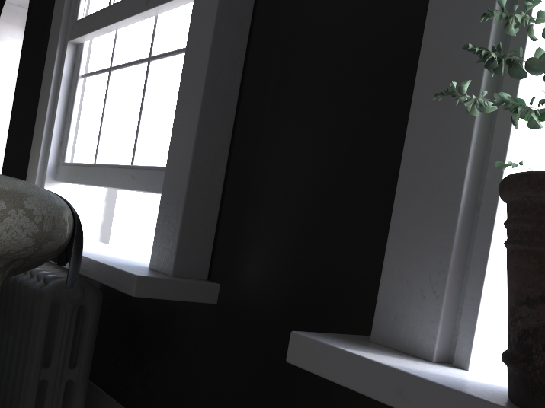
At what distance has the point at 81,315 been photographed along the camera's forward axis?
2.63 metres

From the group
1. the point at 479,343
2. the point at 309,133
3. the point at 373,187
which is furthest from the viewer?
the point at 309,133

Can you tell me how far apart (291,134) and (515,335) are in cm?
115

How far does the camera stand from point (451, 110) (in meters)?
1.35

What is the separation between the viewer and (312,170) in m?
1.91

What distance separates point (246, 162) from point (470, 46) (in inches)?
51.3

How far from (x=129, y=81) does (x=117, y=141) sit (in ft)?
0.88

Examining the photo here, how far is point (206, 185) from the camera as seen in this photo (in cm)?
224

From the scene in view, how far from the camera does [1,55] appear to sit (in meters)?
5.46

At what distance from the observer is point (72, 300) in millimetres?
2496

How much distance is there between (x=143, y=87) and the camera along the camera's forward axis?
286 cm

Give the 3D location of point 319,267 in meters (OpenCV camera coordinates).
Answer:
(0.13, 0.17, 1.81)

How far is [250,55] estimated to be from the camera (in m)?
2.28

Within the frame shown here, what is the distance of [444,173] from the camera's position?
52.6 inches

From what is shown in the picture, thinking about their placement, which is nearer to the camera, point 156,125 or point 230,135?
point 230,135

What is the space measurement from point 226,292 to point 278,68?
73 centimetres

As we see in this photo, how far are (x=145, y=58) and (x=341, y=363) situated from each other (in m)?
2.00

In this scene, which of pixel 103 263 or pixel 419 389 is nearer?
pixel 419 389

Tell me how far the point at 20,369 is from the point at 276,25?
1562mm

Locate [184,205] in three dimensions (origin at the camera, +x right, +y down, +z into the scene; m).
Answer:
(-0.29, 0.00, 2.20)

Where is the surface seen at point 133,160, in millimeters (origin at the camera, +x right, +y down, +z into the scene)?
(-578, -177, 2834)

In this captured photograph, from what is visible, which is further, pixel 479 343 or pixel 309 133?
pixel 309 133

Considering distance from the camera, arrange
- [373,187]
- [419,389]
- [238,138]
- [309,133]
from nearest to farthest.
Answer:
[419,389] → [373,187] → [309,133] → [238,138]
